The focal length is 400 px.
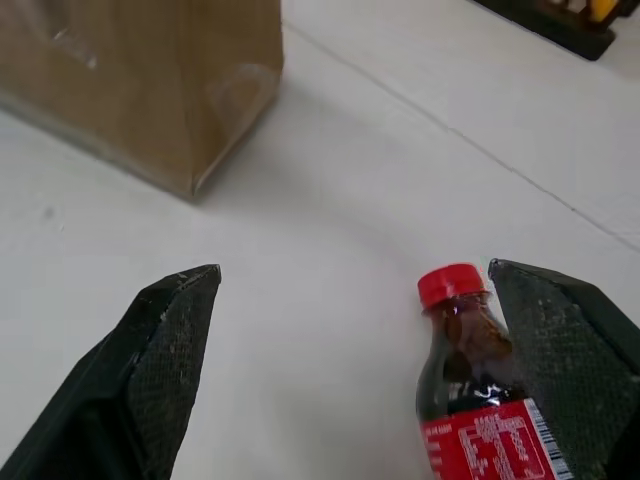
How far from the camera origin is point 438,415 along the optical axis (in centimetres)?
16.0

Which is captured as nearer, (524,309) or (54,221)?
(524,309)

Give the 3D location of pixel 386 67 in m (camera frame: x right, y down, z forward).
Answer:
(0.059, -0.139, 0.322)

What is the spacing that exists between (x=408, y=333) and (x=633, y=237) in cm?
18.5

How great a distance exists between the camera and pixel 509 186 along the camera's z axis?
27.5 centimetres

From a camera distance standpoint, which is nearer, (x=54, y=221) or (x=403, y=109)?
(x=54, y=221)

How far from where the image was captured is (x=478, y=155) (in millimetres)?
286

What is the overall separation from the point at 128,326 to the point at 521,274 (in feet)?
0.270

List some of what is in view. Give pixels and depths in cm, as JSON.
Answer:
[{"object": "small cola bottle", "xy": [475, 401], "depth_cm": 15.2}]

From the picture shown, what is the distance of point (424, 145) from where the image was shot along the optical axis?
28.4cm

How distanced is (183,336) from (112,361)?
18mm

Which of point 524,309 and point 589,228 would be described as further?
point 589,228

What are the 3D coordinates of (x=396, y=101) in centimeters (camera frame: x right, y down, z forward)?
(6.4, -10.6, 30.5)

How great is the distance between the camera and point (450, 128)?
0.297 metres

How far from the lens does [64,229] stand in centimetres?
21.5

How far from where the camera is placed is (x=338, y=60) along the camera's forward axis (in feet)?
1.045

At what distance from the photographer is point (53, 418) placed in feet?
0.184
